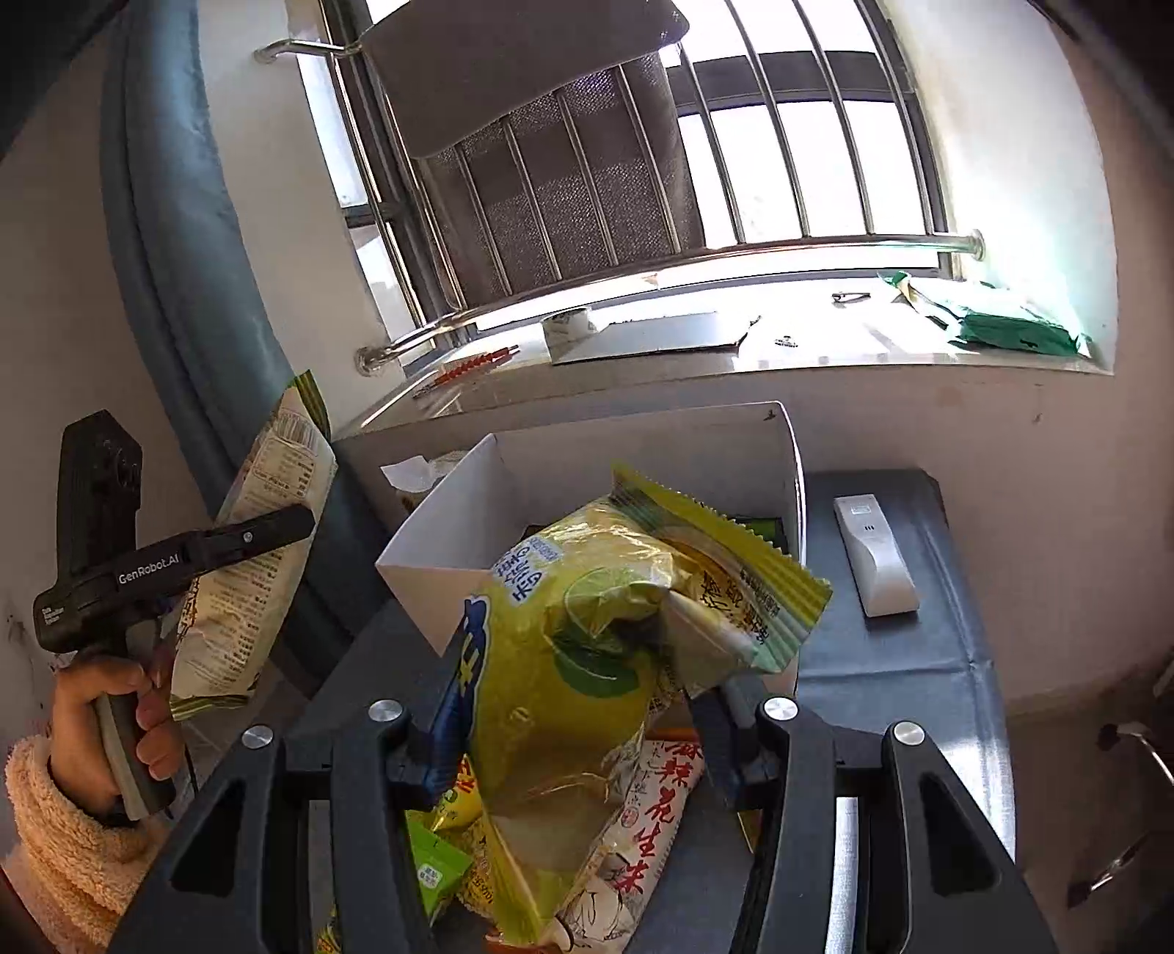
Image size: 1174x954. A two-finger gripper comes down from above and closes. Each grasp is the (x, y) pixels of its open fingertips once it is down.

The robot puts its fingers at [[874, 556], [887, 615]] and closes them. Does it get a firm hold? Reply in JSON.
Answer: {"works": false, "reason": "finger_hits_object"}

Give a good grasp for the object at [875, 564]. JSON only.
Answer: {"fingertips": [[836, 556], [902, 547]]}

